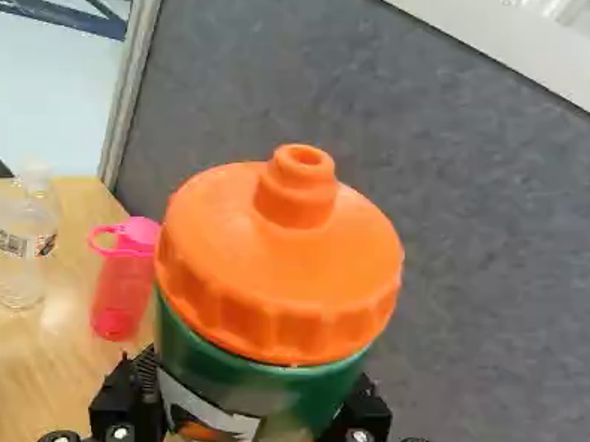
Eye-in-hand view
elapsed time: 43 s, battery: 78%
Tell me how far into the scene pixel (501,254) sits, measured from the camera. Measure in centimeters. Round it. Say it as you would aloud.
thirty-eight centimetres
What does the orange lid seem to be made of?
It seems to be made of plastic.
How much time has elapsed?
43 seconds have elapsed.
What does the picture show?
A gripper holds a green bottle with an orange lid, with a pink bottle and a clear bottle on a wooden-looking table beside a grey partition.
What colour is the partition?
Dark grey
